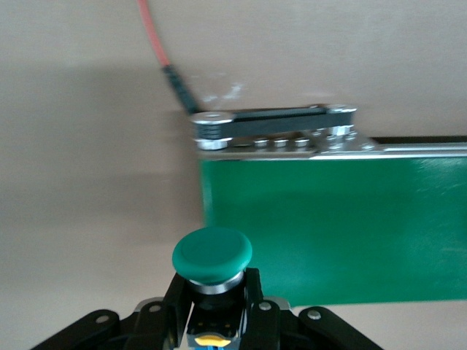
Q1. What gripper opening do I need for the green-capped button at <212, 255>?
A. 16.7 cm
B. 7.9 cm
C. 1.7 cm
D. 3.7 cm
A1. D

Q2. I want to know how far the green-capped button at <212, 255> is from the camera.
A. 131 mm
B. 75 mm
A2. A

